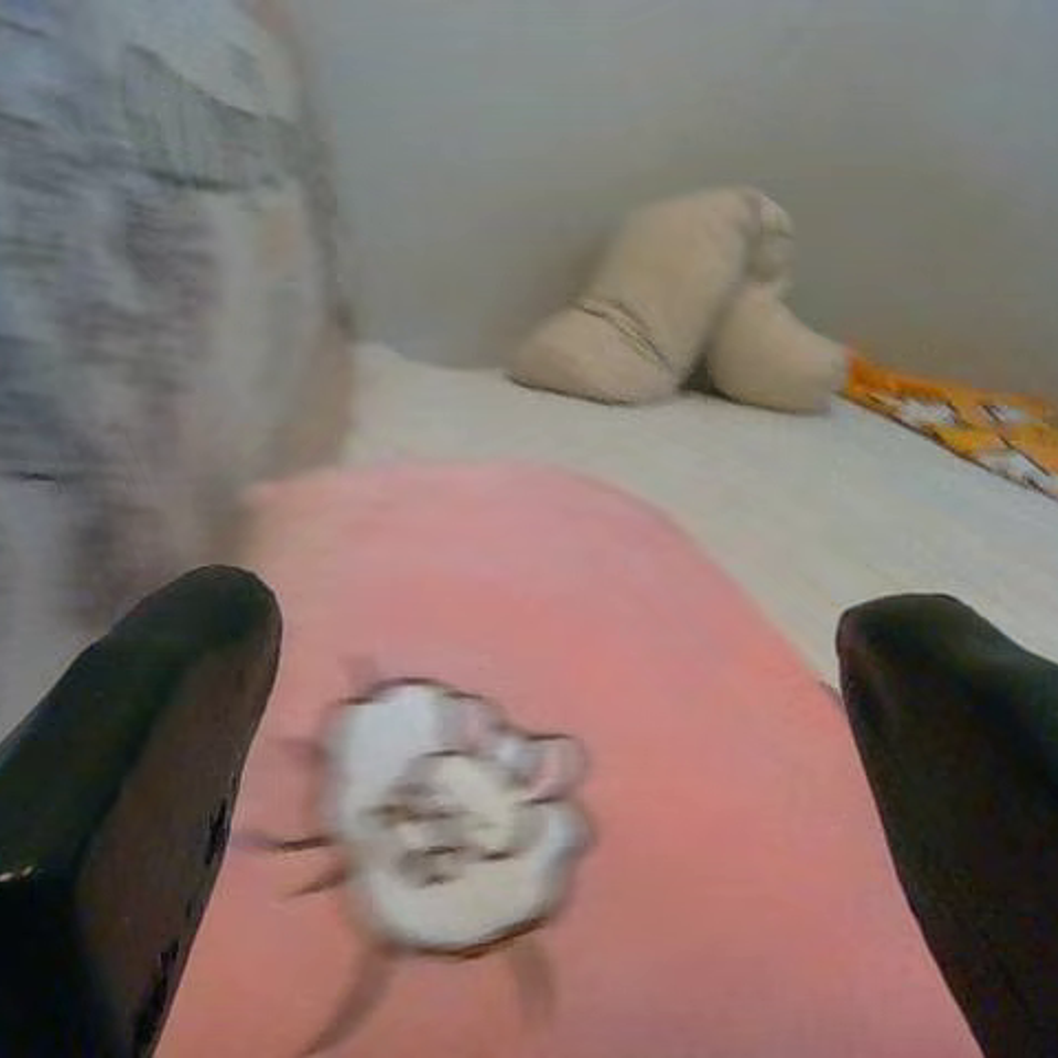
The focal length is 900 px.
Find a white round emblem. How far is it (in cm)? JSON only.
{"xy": [435, 812], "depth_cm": 23.4}
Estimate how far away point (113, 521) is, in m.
0.27
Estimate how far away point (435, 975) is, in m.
0.20
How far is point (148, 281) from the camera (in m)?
0.33
